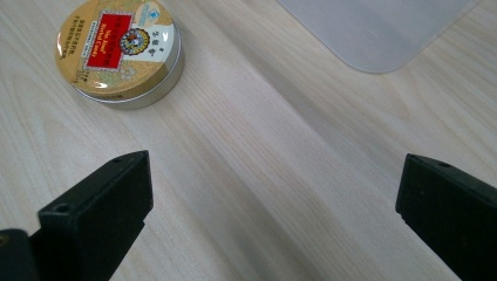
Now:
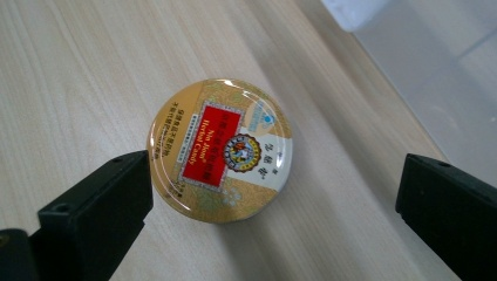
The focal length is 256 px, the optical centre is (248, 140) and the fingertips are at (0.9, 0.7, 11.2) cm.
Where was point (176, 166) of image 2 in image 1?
[81, 60]
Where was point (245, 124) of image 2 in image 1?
[135, 21]
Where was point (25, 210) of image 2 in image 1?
out of view
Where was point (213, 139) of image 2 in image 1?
[111, 36]
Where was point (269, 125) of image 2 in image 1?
[154, 19]
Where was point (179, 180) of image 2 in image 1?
[84, 69]
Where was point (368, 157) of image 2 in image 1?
[252, 44]
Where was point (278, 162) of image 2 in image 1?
[163, 42]
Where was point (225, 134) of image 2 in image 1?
[120, 31]
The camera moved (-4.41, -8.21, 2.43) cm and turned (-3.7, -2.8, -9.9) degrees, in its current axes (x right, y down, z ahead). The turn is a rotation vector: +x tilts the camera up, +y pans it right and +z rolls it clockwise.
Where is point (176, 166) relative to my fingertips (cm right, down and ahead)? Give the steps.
Match in image 1: (81, 60)
Lens distortion: small
Without the rotation = (81, 60) rotated by (3.7, 2.8, 9.9) degrees = (112, 17)
Shift in y = 17 − 166 = -149 px
Pixels from centre = 17 − 140 = -123 px
Depth = (focal length × move down − pixels from centre × move ahead) / shift = (256 × (-8.21) − (-123) × 2.43) / (-149) = (-2101.76 − (-298.89)) / (-149) = -1802.87 / (-149) = 12.1 cm
Right of the camera = (x − centre x) × depth / focal length = (176 − 248) × 12.1 / 256 = -3.4 cm
Down from the camera = (y − centre y) × depth / focal length = (166 − 140) × 12.1 / 256 = 1.2 cm
Offset = (right, down, depth) − fingertips = (-3.4, 1.2, 12.1) − (0.9, 0.7, 11.2) = (-4.3, 0.5, 0.9) cm
Would closing now pinch that exact spot? maybe
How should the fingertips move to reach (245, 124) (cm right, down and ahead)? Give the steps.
Match in image 1: (135, 21)
Lens distortion: small
Without the rotation = (135, 21) rotated by (3.7, 2.8, 9.9) degrees = (170, -14)
Shift in y = -14 − 124 = -138 px
Pixels from centre = -14 − 140 = -154 px
Depth = (focal length × move down − pixels from centre × move ahead) / shift = (256 × (-8.21) − (-154) × 2.43) / (-138) = (-2101.76 − (-374.22)) / (-138) = -1727.54 / (-138) = 12.5 cm
Right of the camera = (x − centre x) × depth / focal length = (245 − 248) × 12.5 / 256 = -0.1 cm
Down from the camera = (y − centre y) × depth / focal length = (124 − 140) × 12.5 / 256 = -0.8 cm
Offset = (right, down, depth) − fingertips = (-0.1, -0.8, 12.5) − (0.9, 0.7, 11.2) = (-1.0, -1.5, 1.3) cm
Would closing now pinch that exact spot? no
